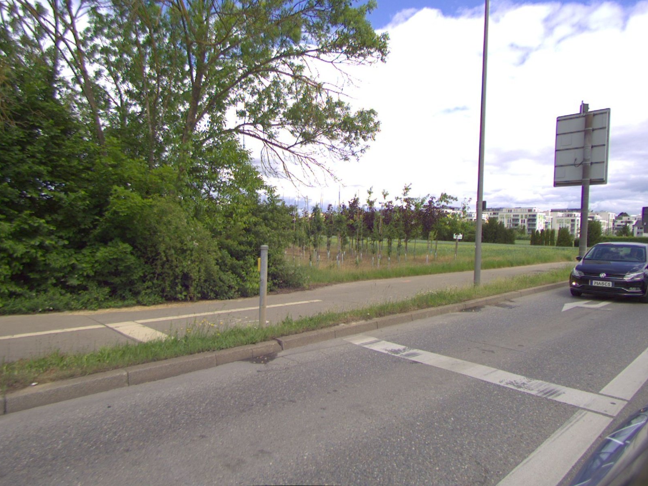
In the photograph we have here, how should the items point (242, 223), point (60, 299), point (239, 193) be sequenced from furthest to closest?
point (239, 193) > point (242, 223) > point (60, 299)

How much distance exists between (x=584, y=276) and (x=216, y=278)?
31.4 ft

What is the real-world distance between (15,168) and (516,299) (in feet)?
37.7

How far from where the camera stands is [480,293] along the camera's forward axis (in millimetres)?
9938

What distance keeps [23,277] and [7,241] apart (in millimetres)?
1494

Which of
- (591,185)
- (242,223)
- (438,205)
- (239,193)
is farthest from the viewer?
(438,205)

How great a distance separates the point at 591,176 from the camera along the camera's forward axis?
20207mm

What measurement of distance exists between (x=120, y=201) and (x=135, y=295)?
91.2 inches

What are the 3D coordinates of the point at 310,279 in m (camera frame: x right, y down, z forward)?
(-0.53, 1.32, 15.31)

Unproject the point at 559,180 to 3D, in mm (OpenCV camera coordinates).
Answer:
(12005, -3109, 21478)

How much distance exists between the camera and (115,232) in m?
9.28

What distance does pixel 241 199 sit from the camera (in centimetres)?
1143

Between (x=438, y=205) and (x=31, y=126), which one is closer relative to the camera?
(x=31, y=126)

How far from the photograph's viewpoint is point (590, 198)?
2028 centimetres

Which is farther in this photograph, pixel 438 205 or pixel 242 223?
pixel 438 205

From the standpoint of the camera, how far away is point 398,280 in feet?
56.6

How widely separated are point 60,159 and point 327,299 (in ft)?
23.5

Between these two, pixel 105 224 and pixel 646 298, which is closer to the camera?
pixel 105 224

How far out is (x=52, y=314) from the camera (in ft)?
24.5

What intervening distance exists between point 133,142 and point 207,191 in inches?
103

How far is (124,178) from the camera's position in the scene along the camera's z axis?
9.42 meters

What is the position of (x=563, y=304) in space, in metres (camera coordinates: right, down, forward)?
(5.40, 1.34, 9.52)

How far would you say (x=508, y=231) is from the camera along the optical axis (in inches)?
3152
